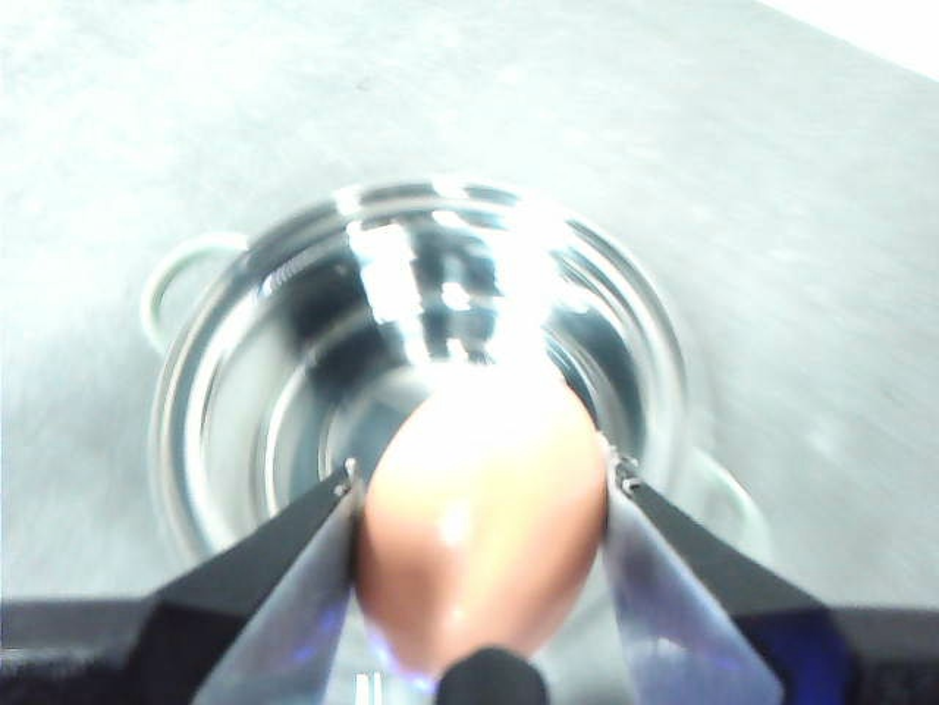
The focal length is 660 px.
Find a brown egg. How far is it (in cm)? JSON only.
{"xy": [484, 517], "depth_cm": 10.4}
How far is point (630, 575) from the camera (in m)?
0.114
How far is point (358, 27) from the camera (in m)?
0.577
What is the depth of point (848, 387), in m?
0.429
